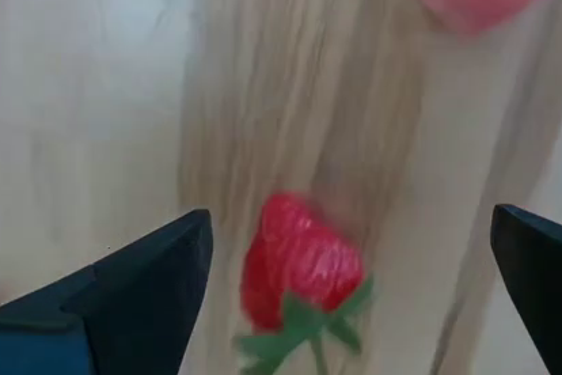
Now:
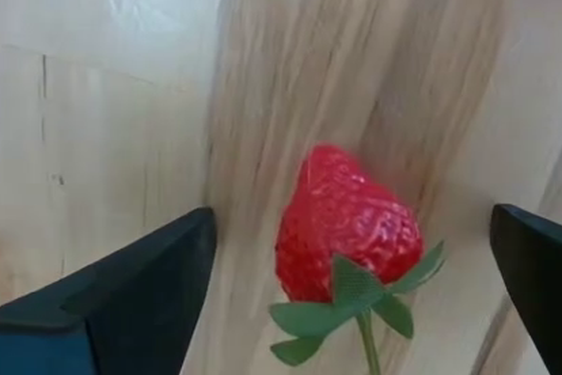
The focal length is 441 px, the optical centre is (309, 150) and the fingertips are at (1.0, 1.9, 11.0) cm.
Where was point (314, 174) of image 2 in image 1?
[268, 222]
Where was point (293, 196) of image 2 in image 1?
[253, 243]
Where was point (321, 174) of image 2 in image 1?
[273, 222]
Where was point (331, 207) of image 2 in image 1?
[282, 250]
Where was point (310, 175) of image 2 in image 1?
[264, 224]
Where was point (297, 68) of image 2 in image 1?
[252, 131]
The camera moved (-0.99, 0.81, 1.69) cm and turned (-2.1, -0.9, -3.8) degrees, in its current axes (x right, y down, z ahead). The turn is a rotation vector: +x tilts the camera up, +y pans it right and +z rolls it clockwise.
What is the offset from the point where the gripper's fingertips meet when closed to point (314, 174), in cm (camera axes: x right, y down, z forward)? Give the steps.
In image 1: (268, 222)
Lens distortion: small
With the camera's turn undone = (268, 222) rotated by (2.1, 0.9, 3.8) degrees = (271, 203)
Disparity in x = 271 - 314 = -43 px
Pixels from centre = 271 - 309 = -38 px
Depth = (focal length * move right - pixels from centre * move ahead) / disparity = (441 * (-0.99) - (-38) * 1.69) / (-43) = (-436.59 - (-64.22)) / (-43) = -372.37 / (-43) = 8.7 cm
Right of the camera = (x - centre x) * depth / focal length = (314 - 309) * 8.7 / 441 = 0.1 cm
Down from the camera = (y - centre y) * depth / focal length = (174 - 150) * 8.7 / 441 = 0.5 cm
Offset = (right, down, depth) - fingertips = (0.1, 0.5, 8.7) - (1.0, 1.9, 11.0) = (-0.9, -1.4, -2.3) cm
Between the fingers? no
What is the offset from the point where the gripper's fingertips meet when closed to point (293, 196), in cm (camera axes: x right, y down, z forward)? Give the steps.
In image 1: (253, 243)
Lens distortion: small
With the camera's turn undone = (253, 243) rotated by (2.1, 0.9, 3.8) degrees = (255, 222)
Disparity in x = 255 - 293 = -38 px
Pixels from centre = 255 - 309 = -54 px
Depth = (focal length * move right - pixels from centre * move ahead) / disparity = (441 * (-0.99) - (-54) * 1.69) / (-38) = (-436.59 - (-91.26)) / (-38) = -345.33 / (-38) = 9.1 cm
Right of the camera = (x - centre x) * depth / focal length = (293 - 309) * 9.1 / 441 = -0.3 cm
Down from the camera = (y - centre y) * depth / focal length = (196 - 150) * 9.1 / 441 = 0.9 cm
Offset = (right, down, depth) - fingertips = (-0.3, 0.9, 9.1) - (1.0, 1.9, 11.0) = (-1.3, -1.0, -1.9) cm
Between the fingers? maybe
